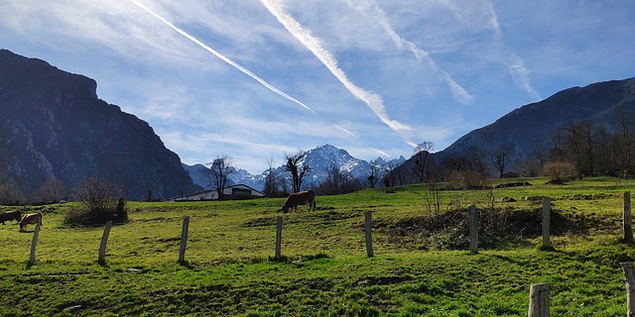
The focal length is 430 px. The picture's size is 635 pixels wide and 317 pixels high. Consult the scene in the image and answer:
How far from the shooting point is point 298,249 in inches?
869

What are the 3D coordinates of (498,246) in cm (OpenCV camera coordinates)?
(890, 431, 2117)

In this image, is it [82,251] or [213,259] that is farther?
[82,251]

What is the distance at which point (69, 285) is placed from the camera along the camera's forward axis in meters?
15.4

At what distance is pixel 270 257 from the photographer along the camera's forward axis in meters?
18.4

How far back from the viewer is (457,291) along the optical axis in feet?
41.0

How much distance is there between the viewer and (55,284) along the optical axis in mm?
15602

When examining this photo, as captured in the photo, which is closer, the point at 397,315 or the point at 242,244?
the point at 397,315

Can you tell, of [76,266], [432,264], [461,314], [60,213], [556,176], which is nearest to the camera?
[461,314]

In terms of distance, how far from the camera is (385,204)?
42.6 meters

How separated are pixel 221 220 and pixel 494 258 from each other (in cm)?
2928

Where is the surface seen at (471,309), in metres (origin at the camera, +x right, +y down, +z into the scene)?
(3.90, 3.82, 10.89)

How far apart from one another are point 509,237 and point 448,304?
13.1 meters

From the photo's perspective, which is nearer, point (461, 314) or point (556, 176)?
point (461, 314)

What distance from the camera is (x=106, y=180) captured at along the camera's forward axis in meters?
54.4

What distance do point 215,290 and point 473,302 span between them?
25.2ft

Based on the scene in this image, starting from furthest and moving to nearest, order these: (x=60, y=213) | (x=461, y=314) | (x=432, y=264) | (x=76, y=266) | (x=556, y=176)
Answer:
(x=556, y=176)
(x=60, y=213)
(x=76, y=266)
(x=432, y=264)
(x=461, y=314)

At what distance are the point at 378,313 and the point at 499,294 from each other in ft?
11.6

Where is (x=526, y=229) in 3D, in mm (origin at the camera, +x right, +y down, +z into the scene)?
(11731, 3985, 24203)

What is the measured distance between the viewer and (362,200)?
174 feet

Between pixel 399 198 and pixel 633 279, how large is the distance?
45794 mm

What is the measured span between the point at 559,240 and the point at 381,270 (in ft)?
31.5

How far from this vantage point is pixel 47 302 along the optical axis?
1385 cm
